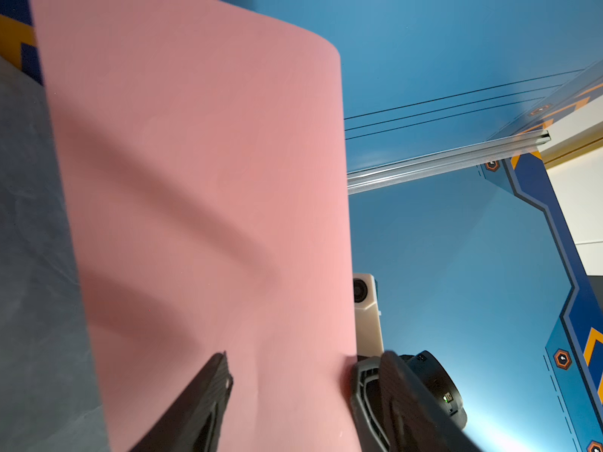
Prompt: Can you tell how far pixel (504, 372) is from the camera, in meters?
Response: 0.618 meters

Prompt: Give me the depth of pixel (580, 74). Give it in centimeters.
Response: 44.9 centimeters

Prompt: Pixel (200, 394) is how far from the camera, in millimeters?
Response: 74 millimeters

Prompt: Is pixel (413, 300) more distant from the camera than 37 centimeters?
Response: yes

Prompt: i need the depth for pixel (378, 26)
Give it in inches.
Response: 10.0 inches

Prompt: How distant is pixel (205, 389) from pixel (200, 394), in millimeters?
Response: 2 millimeters

